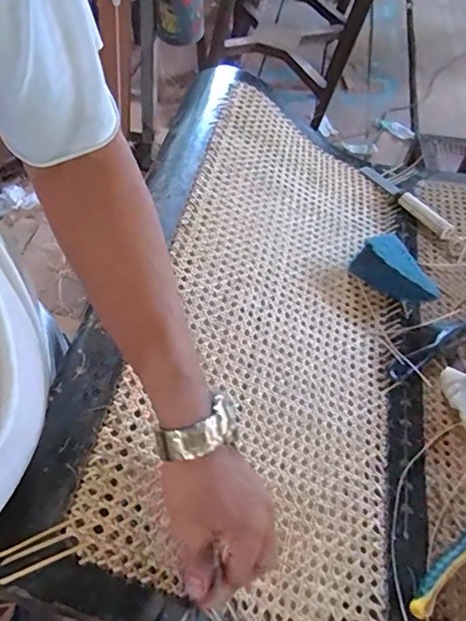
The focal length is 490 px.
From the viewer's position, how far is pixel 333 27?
2498 millimetres

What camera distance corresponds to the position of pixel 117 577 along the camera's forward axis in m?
0.359

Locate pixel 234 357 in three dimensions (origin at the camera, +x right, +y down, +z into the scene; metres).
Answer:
(0.000, 0.050, 0.521)

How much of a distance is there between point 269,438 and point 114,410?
0.542 feet

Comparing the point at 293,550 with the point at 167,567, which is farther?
the point at 293,550

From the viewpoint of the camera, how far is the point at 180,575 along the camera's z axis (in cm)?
38.8

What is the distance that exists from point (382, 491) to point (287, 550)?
13.2 centimetres

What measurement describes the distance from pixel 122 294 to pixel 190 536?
18.9 cm

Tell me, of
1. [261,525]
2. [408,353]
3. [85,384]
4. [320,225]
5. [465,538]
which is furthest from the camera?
[320,225]

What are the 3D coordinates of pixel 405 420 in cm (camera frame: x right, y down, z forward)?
(19.6, 12.7, 58.9)

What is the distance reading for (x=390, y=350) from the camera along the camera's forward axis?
25.04 inches

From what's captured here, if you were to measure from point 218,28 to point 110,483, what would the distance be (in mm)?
2655

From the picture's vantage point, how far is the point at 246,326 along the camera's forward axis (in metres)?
0.550

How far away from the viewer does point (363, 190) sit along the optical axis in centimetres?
82.9

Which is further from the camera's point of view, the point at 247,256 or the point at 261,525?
the point at 247,256

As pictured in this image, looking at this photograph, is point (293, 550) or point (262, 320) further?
point (262, 320)

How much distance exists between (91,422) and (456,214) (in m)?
0.658

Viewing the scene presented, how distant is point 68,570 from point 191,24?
1.785 meters

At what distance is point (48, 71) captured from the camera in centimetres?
27.6

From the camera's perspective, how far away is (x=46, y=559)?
0.343 meters

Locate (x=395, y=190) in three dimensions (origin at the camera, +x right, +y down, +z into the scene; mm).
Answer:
(256, -191, 826)

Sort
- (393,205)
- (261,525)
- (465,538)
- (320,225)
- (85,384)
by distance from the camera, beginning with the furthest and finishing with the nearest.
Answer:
(393,205) > (320,225) > (465,538) > (85,384) > (261,525)

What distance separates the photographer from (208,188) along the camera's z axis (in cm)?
62.7
